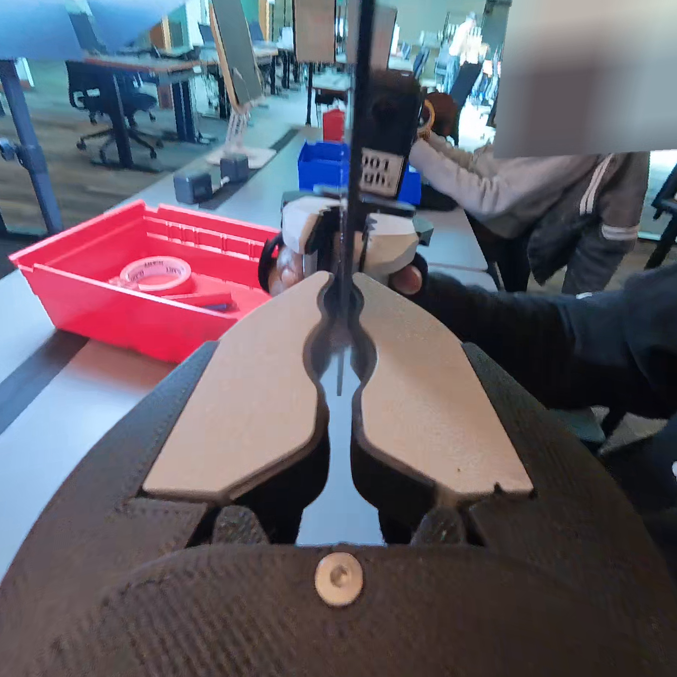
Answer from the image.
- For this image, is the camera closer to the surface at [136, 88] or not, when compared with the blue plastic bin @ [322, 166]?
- no
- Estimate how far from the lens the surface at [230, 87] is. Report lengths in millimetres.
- The camera is 944 millimetres from the surface at [230, 87].
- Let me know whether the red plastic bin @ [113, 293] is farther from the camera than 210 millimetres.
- yes
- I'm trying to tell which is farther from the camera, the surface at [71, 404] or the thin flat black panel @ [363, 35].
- The more distant is the surface at [71, 404].
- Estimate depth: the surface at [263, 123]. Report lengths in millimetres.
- It's 1623 millimetres away.
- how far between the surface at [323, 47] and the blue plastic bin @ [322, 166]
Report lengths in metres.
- Roughly 1.817 metres in a straight line.
